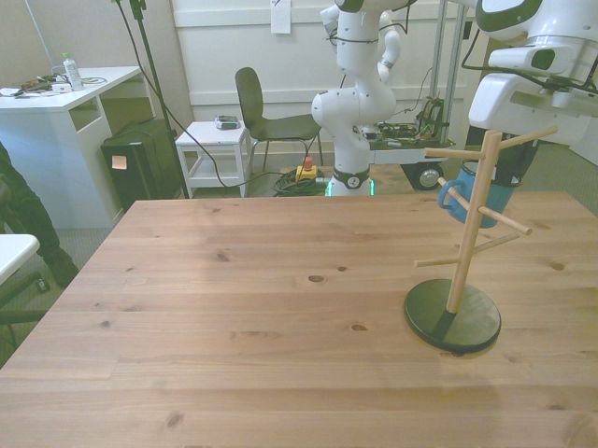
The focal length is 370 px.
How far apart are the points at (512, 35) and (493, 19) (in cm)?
4.1
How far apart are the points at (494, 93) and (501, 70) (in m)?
0.04
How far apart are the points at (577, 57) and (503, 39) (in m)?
0.13
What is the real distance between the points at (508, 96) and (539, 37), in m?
0.09
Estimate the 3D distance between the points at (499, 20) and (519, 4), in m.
0.03
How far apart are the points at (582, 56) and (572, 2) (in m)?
0.07
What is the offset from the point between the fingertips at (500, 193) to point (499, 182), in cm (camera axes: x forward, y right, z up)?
-1.1, -0.8, 1.6
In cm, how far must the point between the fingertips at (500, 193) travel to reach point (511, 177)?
3.1
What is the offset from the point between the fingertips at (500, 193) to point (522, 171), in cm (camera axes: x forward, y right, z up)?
-2.0, 2.3, 3.2
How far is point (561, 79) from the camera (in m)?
0.48
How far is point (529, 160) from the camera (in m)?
0.55
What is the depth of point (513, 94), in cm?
48.8
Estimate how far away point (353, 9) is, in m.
0.83
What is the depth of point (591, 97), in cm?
52.6
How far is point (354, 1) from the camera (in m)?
0.80
